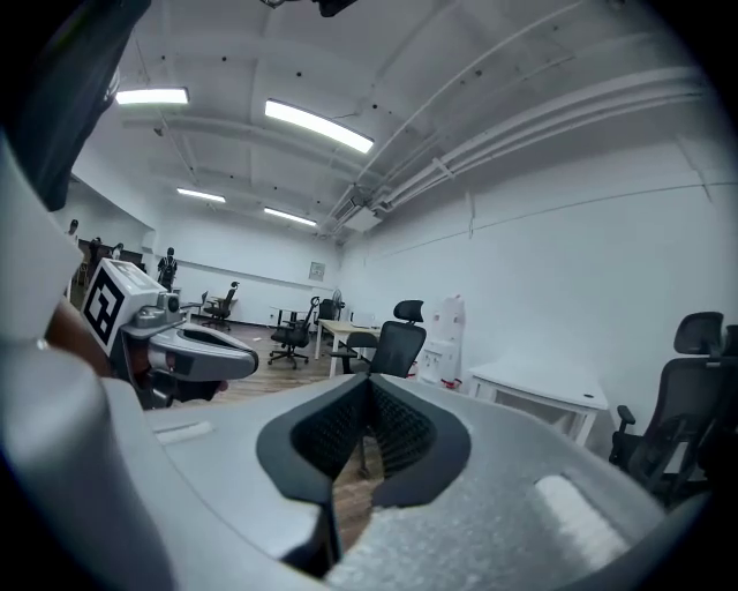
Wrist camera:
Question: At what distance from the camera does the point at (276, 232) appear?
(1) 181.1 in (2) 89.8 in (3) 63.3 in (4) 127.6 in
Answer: 1

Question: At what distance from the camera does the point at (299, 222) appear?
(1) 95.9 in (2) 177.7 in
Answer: 2

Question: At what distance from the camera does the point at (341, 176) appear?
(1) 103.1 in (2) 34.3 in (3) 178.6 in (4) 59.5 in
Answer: 1

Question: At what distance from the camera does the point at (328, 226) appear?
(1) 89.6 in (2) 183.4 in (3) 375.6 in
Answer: 2

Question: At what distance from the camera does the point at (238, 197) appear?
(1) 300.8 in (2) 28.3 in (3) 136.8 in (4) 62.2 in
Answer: 3

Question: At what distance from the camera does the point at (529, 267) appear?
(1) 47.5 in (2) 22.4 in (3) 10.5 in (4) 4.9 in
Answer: 1

